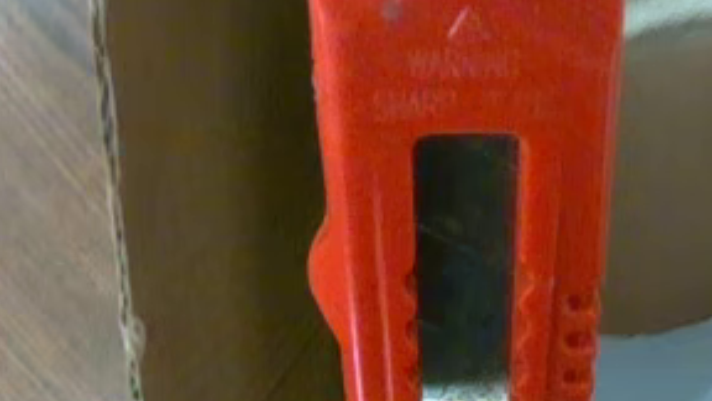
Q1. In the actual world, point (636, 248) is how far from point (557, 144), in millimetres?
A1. around 117 mm

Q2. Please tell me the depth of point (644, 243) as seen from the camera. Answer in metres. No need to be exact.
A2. around 0.17 m

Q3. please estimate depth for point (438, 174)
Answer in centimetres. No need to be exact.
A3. around 7 cm

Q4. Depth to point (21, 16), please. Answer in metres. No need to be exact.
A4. around 0.19 m

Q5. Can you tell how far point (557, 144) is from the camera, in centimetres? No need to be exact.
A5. around 7 cm

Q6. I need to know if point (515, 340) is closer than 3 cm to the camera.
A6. no

